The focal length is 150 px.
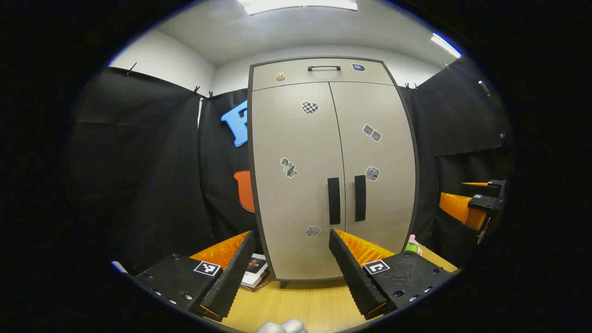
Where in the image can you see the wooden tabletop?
[305,305]

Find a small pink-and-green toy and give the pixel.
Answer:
[413,245]

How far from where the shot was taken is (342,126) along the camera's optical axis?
14.68 inches

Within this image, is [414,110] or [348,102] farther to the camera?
[414,110]

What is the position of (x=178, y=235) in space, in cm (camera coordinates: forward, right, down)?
(55.7, -64.9, 42.8)

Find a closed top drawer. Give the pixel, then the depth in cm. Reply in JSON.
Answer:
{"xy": [321, 73], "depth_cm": 37.5}

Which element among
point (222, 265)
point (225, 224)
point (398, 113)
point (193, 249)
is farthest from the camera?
point (225, 224)

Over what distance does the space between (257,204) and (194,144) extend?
728mm

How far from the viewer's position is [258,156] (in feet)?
1.262

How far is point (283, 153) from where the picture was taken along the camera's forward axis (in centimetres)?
38.3

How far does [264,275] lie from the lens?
497 mm

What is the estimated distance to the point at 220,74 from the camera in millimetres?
1296

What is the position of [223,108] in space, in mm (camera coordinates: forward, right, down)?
(891, -508, -482)

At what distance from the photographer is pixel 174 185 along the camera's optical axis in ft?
2.022

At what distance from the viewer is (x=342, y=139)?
0.373 metres

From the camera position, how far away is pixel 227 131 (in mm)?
898

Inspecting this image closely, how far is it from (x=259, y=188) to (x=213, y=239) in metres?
0.769

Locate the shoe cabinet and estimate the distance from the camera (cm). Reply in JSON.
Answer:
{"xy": [330, 171], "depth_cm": 37.7}

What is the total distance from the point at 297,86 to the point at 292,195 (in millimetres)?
362

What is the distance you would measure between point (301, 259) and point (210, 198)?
29.04 inches

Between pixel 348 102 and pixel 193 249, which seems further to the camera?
pixel 193 249
